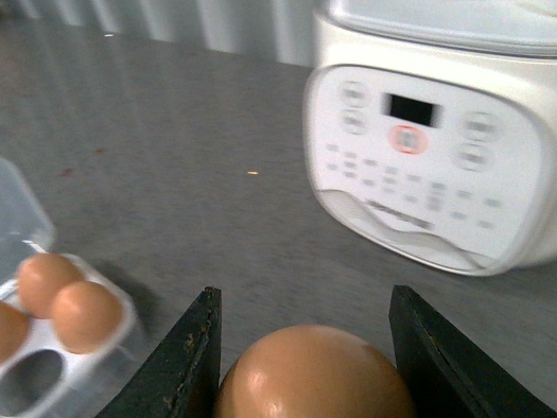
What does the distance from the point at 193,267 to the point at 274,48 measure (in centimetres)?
41.5

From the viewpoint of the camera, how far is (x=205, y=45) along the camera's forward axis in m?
0.72

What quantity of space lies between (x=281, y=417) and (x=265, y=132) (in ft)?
1.42

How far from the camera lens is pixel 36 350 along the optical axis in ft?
0.88

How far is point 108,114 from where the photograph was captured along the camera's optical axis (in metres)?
0.58

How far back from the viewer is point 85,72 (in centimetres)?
70.9

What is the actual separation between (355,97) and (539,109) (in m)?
0.09

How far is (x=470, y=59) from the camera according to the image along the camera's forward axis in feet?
0.65

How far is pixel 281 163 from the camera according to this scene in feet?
1.43

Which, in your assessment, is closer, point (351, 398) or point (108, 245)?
point (351, 398)

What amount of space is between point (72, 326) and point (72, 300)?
0.61 inches

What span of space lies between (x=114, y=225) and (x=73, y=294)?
0.470 ft

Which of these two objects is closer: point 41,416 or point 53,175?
point 41,416

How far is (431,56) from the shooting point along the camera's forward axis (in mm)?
208

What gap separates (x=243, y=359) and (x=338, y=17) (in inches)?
8.44

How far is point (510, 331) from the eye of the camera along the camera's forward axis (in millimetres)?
270

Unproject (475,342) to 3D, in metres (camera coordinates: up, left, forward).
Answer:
(-0.083, -0.123, 0.267)

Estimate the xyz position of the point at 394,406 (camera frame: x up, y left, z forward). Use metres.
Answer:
(-0.036, -0.021, 0.077)

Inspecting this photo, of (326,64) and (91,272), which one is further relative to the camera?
(91,272)

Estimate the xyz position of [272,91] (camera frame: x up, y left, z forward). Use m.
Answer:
(0.156, 0.009, 0.562)

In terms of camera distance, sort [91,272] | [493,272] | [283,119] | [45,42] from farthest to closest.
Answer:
[45,42]
[283,119]
[91,272]
[493,272]

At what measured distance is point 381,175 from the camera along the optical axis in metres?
0.27

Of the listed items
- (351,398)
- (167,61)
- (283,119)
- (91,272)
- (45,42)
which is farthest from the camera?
(45,42)
